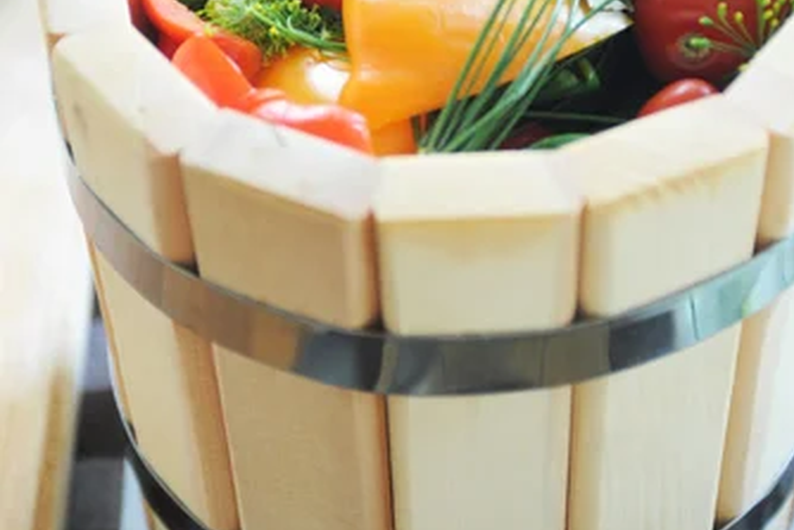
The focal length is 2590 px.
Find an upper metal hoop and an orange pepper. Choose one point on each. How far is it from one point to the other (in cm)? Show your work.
Upper metal hoop: pixel (467, 350), depth ~ 77.3 cm
Orange pepper: pixel (438, 27), depth ~ 83.7 cm
Gap in the image plane ~ 9.9 cm
Depth gap = 83.7 - 77.3 = 6.4 cm
Total distance = sqrt(gap in the image plane**2 + depth gap**2) = sqrt(9.9**2 + 6.4**2) = 11.8 cm
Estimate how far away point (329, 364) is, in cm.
78.2
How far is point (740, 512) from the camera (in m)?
0.904
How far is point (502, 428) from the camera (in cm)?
80.7
